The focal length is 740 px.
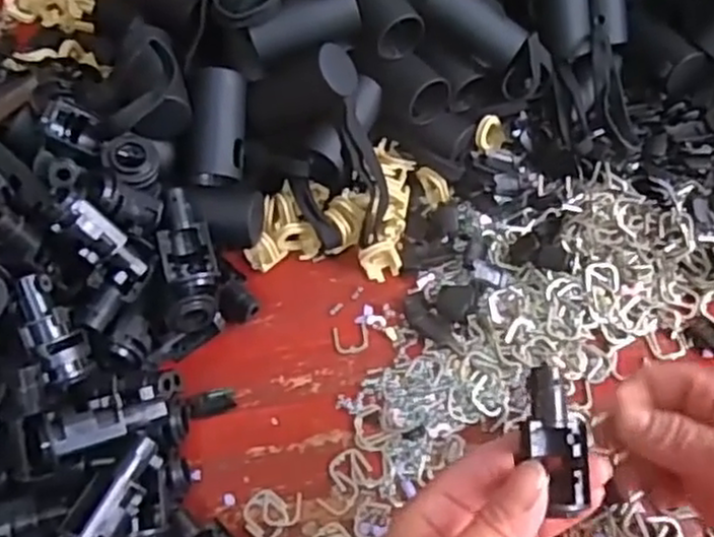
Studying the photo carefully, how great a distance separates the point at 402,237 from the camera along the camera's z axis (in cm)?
44.3

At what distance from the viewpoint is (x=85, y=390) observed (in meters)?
0.36

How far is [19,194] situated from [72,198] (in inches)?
1.42

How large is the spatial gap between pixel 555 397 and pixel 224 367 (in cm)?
20.2

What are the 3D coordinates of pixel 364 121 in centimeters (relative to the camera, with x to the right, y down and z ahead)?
(0.4, -8.4, 42.0)

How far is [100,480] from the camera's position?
1.127 ft

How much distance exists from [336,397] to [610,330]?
15.5cm

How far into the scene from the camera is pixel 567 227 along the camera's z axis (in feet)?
1.39

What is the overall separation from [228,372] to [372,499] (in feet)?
0.35

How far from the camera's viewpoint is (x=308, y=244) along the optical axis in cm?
44.5

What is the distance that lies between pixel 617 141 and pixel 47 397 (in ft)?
1.08

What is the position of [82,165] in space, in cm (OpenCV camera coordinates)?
(-13.7, -5.2, 37.6)

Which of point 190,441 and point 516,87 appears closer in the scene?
point 190,441

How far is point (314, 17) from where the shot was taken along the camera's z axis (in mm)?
395

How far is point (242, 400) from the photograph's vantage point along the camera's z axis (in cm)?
40.6

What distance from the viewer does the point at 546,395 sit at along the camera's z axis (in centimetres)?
27.8

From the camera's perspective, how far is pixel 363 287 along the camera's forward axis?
1.420 feet

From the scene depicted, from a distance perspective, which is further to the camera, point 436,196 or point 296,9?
point 436,196

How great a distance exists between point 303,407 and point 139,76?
196mm

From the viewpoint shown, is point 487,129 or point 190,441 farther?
point 487,129

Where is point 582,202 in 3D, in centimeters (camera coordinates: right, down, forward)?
(13.3, -3.9, 42.7)
